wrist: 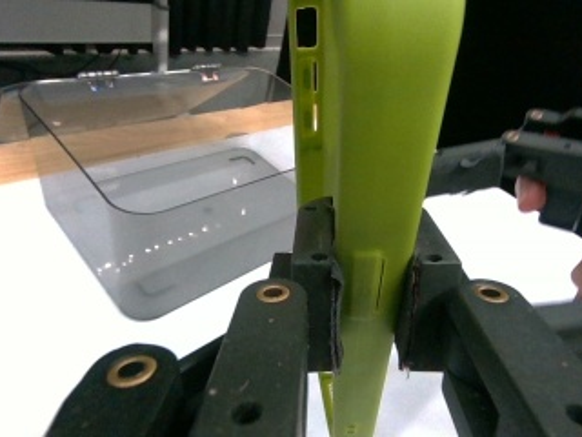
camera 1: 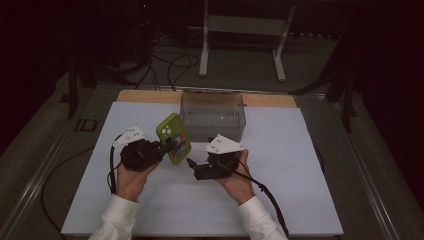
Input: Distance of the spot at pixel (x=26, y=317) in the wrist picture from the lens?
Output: ~0.263 m
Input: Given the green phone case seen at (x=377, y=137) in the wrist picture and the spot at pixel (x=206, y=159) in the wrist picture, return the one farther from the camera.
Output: the spot at pixel (x=206, y=159) in the wrist picture
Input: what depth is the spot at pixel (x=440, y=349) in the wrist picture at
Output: ~0.076 m
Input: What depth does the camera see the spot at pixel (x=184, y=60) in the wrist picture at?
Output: ~2.146 m
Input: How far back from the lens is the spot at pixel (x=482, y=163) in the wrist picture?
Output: ~0.175 m
